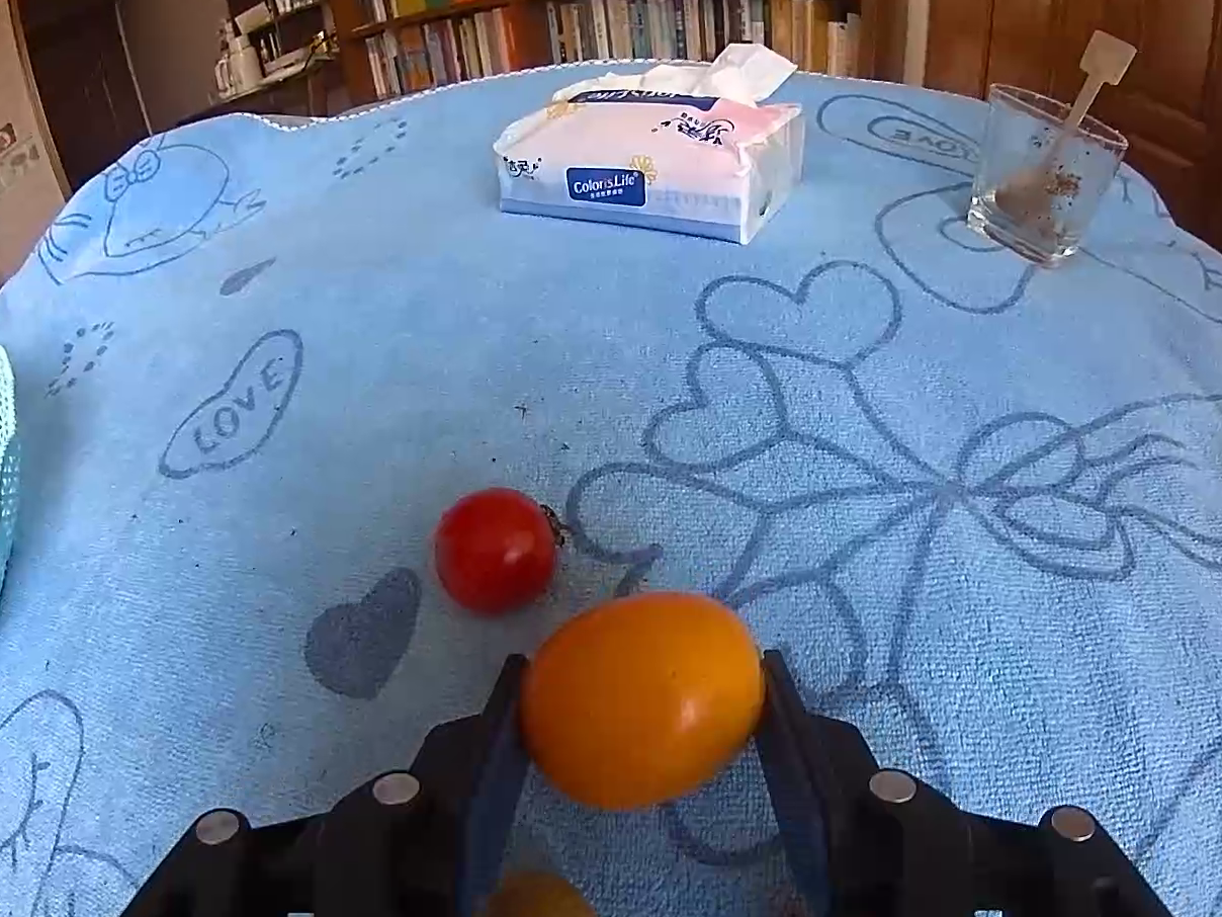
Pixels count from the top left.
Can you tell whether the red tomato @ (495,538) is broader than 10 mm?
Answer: yes
